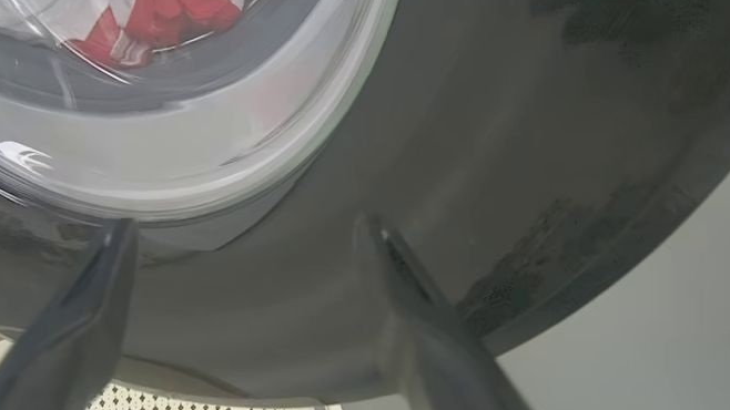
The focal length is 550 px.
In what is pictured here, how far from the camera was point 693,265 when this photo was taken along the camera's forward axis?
0.908 m

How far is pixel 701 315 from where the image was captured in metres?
0.832

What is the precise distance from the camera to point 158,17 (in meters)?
0.375

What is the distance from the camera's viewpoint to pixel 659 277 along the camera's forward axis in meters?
0.870

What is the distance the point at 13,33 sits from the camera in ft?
1.080
